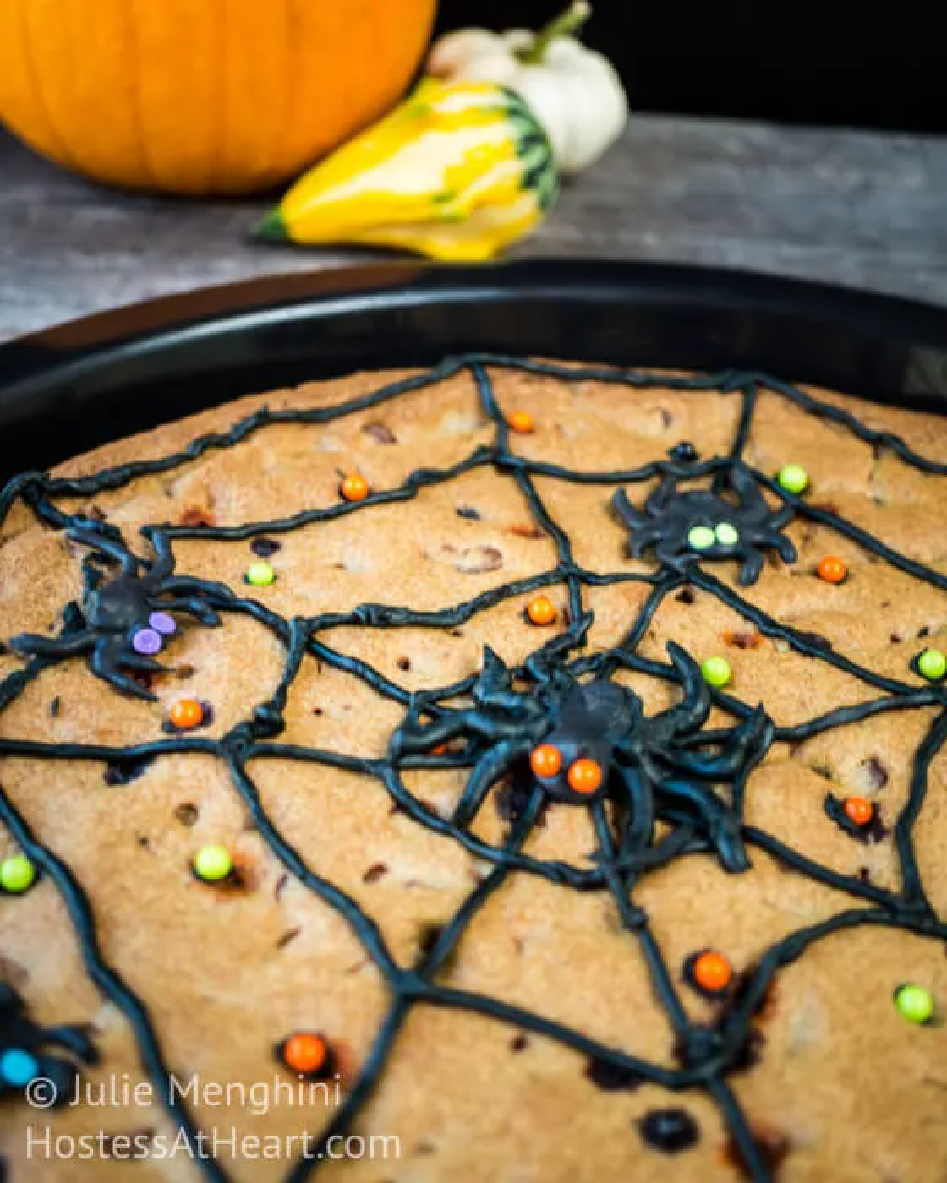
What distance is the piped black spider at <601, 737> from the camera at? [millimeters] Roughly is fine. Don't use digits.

Four hundred seventy-two millimetres.

